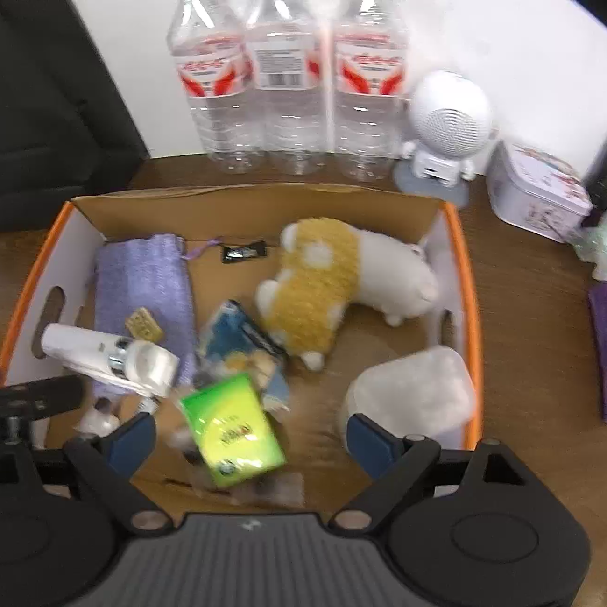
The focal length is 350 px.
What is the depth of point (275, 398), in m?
0.220
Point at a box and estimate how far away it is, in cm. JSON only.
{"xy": [240, 214], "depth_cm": 27.3}
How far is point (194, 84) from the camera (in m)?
0.239
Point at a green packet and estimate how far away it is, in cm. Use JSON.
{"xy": [232, 433], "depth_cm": 21.7}
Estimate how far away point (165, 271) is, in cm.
29.2
